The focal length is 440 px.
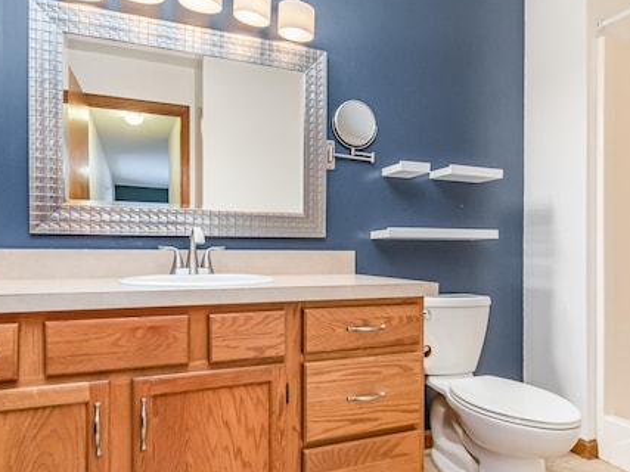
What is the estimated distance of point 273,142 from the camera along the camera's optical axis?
1.82m

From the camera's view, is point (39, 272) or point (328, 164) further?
point (328, 164)

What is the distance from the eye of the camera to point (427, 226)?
215 cm

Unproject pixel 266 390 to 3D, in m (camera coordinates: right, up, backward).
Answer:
(-0.14, -0.43, -1.23)

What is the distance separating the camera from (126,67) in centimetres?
159

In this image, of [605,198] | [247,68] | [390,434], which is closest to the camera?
[390,434]

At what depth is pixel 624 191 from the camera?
2.16m

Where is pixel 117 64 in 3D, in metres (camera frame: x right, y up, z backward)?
(-0.72, 0.62, -1.58)

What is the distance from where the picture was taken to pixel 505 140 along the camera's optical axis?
7.76ft

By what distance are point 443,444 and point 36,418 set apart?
1.60 metres

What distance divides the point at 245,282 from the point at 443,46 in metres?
1.58

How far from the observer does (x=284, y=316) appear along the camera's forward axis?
125 centimetres

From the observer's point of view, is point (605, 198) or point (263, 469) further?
point (605, 198)

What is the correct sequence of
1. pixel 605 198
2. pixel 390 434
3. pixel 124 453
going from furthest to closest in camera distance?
pixel 605 198 → pixel 390 434 → pixel 124 453

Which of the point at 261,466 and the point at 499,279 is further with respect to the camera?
the point at 499,279

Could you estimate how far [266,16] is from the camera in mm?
1707

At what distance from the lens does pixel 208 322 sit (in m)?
1.16

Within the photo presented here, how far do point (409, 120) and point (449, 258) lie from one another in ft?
2.27

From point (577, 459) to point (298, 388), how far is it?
62.1 inches

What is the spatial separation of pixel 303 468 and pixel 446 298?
0.97 metres

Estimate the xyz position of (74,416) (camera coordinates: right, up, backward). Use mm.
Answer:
(-581, -436, -1020)

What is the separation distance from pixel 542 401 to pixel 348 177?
113 cm

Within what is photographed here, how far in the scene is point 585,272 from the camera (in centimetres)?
209
